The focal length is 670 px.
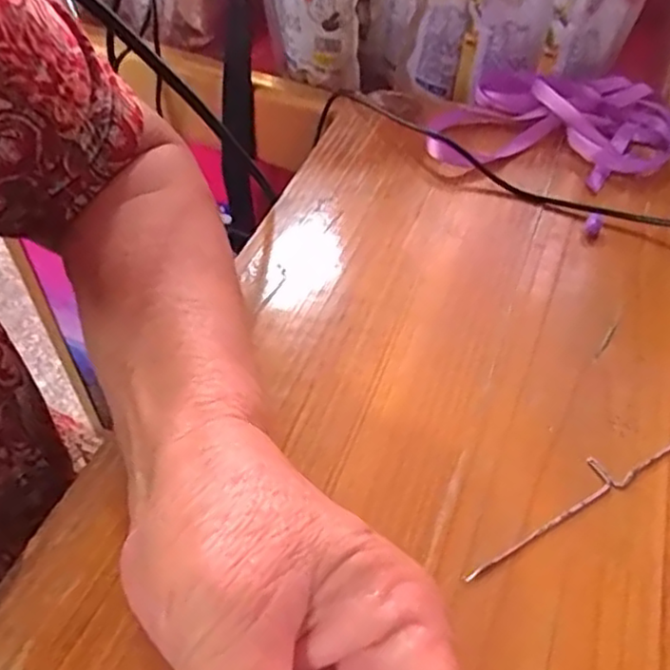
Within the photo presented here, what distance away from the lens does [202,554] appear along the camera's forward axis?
0.459ft

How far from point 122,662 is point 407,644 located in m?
0.126

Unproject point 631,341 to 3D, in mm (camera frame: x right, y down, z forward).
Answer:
(144, 4, 317)

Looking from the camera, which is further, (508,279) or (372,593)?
(508,279)

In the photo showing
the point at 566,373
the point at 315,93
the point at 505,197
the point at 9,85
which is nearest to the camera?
the point at 9,85

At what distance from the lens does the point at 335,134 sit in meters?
0.439

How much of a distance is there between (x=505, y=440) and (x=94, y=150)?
20.9 centimetres

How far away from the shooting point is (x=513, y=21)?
0.467m

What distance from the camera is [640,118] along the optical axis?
44.2 cm

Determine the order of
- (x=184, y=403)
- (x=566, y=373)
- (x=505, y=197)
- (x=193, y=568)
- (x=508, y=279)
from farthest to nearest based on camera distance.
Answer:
1. (x=505, y=197)
2. (x=508, y=279)
3. (x=566, y=373)
4. (x=184, y=403)
5. (x=193, y=568)

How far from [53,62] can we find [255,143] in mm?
294

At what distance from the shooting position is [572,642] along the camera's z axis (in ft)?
0.722

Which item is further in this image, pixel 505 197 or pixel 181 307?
pixel 505 197

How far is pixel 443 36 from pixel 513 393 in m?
0.313

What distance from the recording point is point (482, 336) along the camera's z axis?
0.313 meters

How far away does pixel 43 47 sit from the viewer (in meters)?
0.262

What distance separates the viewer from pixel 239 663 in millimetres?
126

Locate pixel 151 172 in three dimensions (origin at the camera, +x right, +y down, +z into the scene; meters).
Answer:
(-0.078, -0.070, 0.300)

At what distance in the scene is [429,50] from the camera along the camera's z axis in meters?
0.504

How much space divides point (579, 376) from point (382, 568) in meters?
0.185

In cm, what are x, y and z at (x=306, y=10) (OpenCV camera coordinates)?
(-2.0, -23.8, 51.0)

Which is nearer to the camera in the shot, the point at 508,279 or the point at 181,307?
the point at 181,307

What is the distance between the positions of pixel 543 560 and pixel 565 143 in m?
0.286
